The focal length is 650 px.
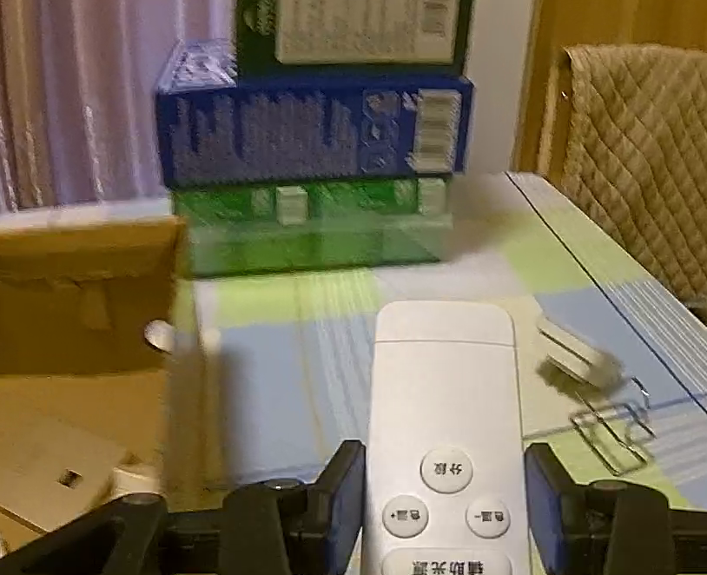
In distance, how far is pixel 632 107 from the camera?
78.3 centimetres

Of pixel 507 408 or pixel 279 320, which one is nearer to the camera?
pixel 507 408

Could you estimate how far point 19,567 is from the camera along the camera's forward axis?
7.4 centimetres

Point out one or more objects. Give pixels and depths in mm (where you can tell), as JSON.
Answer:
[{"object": "white plastic plug adapter", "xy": [582, 355], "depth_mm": 452}, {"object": "long white plastic remote control", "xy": [443, 443], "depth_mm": 148}, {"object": "open brown cardboard box", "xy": [56, 303], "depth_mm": 451}, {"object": "bent silver wire rack", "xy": [617, 430]}]

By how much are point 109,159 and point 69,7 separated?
40.0 cm

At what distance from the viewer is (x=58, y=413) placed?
45.0 centimetres

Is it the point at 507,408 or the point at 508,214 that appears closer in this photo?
the point at 507,408

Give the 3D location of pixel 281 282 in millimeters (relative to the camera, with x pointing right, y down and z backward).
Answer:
(-68, -5, -615)

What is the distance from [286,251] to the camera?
0.61 metres

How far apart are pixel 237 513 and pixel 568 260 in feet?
2.05

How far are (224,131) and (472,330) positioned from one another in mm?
421

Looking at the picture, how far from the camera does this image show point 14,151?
1423mm

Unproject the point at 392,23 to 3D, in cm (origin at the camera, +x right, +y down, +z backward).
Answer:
(2.8, -22.2, -51.7)

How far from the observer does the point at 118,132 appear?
1518 millimetres

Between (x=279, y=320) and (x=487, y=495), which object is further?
(x=279, y=320)

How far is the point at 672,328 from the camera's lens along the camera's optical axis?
0.56 m

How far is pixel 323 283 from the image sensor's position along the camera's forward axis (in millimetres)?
617

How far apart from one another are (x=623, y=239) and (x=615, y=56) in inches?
10.21
